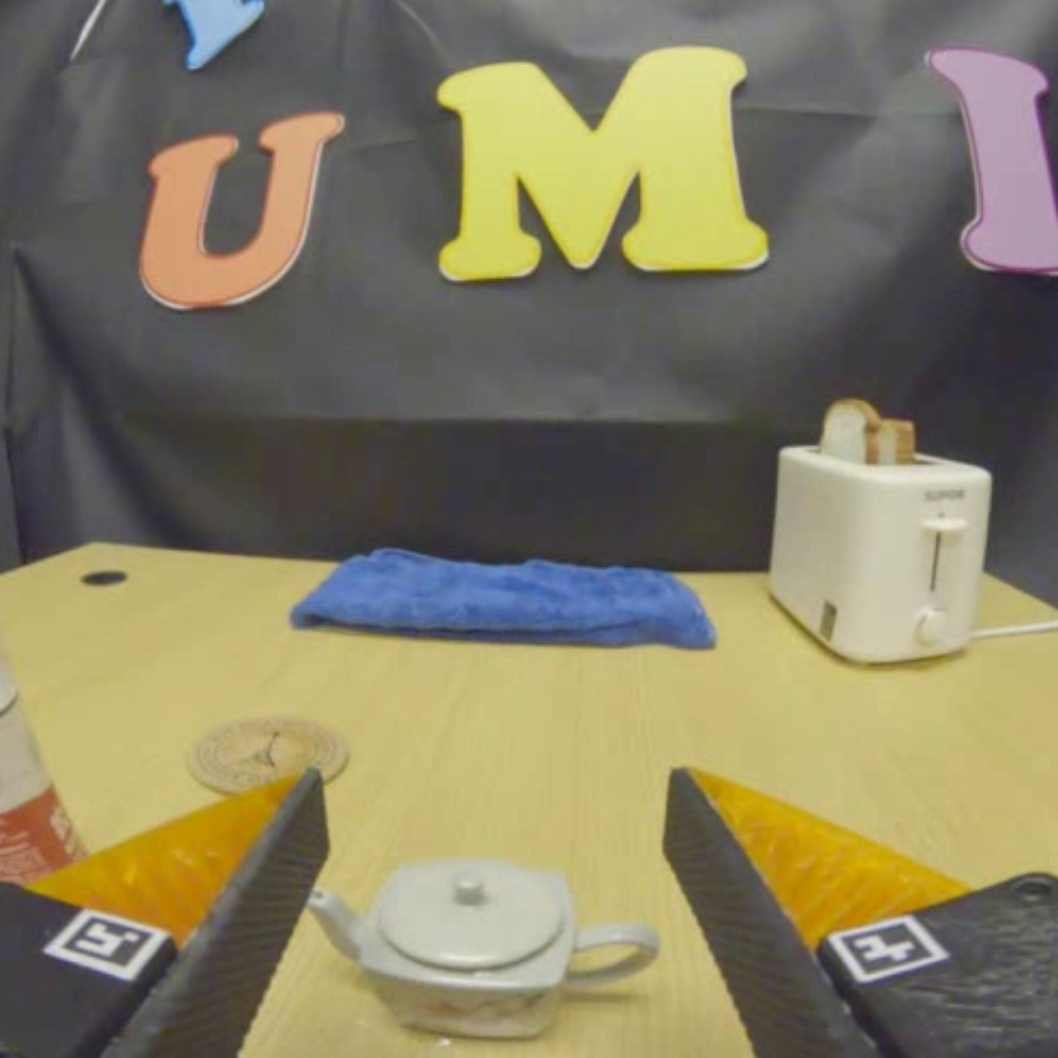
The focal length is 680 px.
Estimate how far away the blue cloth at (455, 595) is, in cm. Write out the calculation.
Real size ≈ 35.9 cm
Opposite edges: (319, 586), (706, 613)
Size in pixels = √((706 - 319)² + (613 - 586)²) = 388 px
Distance from the camera = focal length × real size / size in pixels = 680 × 35.9 / 388 = 62.9 cm
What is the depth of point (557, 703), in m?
0.440
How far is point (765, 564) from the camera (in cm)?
70.8
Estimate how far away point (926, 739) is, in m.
0.338
